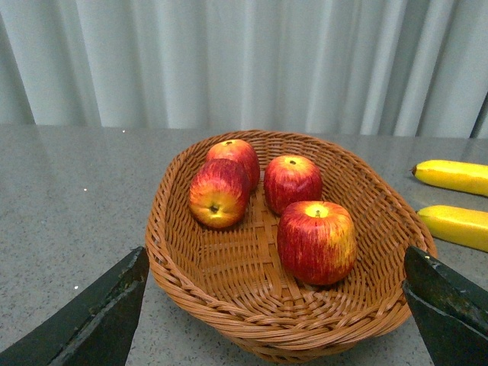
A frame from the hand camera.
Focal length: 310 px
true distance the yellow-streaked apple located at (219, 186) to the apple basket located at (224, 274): 8.6 centimetres
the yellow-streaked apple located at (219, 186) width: 6.3 centimetres
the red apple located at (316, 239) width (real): 6.5 centimetres
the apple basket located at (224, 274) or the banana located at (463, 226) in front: The apple basket
